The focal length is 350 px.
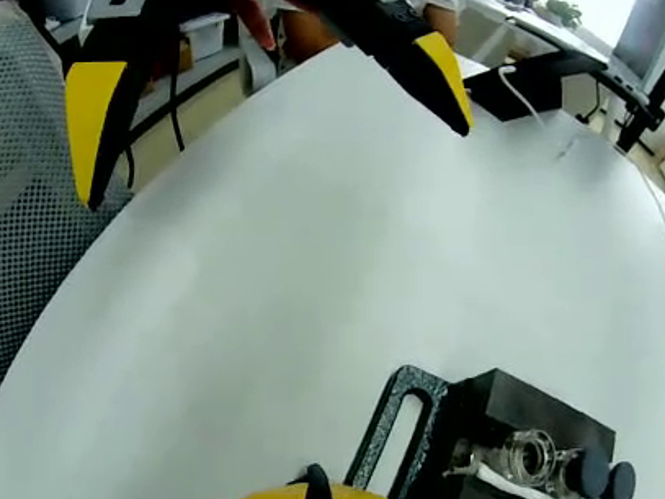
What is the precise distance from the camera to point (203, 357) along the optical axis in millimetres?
142

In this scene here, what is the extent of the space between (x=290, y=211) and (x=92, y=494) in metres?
0.181

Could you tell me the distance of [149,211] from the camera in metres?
0.190

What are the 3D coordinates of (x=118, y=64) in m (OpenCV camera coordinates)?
(-0.063, -0.061, 0.081)

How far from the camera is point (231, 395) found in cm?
13.4

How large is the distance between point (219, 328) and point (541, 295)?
0.634ft

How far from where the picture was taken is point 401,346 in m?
0.159

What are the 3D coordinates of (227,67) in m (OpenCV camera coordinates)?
(-0.553, -1.053, 1.706)

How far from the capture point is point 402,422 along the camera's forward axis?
0.444 ft

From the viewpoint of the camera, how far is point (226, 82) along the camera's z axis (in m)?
1.705

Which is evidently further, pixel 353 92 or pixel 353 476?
pixel 353 92

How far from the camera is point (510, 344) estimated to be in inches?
6.66

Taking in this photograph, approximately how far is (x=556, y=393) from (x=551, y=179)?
21.4 cm

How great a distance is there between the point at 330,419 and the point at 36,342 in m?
0.161

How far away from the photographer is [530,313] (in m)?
0.184

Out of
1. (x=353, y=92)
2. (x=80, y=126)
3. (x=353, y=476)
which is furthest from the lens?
(x=353, y=92)

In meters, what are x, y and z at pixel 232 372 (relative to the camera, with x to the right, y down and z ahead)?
(-0.044, 0.053, 0.140)

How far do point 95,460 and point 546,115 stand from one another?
56.9 centimetres

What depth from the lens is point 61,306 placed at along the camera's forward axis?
0.145 meters

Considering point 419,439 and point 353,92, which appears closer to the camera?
point 419,439

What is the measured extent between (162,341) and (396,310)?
11.5 centimetres

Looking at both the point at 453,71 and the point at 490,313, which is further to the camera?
the point at 490,313

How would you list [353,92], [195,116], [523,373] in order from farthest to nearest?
1. [195,116]
2. [353,92]
3. [523,373]
